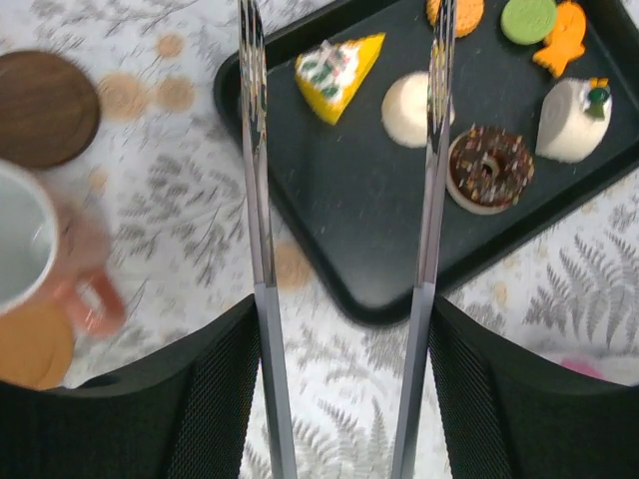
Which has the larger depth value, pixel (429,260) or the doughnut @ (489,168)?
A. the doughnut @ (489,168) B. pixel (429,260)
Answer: A.
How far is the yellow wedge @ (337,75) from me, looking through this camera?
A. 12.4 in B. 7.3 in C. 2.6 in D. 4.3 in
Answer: A.
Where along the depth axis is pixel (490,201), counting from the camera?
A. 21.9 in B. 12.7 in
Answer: B.
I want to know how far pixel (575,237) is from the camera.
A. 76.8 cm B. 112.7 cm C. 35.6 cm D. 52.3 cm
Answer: C.
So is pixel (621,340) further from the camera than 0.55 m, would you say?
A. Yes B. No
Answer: B.
